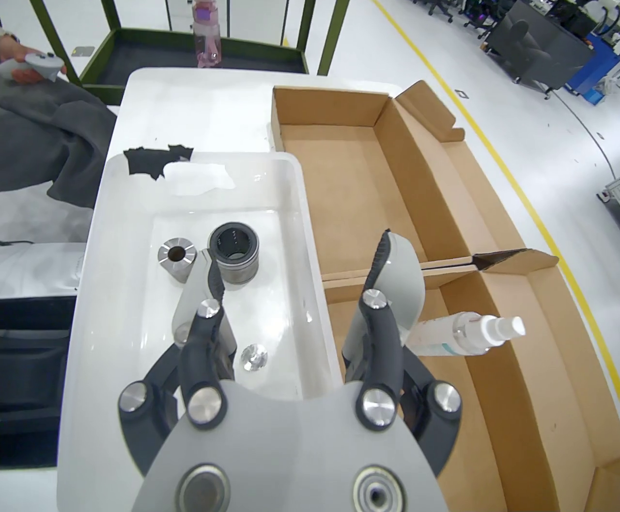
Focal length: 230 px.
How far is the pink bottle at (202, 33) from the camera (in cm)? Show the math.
Real size ≈ 7.5 cm
Edges: (193, 34), (220, 32)
Apparent size = √((220 − 193)² + (34 − 32)²) = 27 px
Distance = focal length × real size / apparent size = 230 × 7.5 / 27 = 63.9 cm
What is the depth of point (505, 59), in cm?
251.8
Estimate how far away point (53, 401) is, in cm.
44.6
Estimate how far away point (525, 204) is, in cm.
144.6
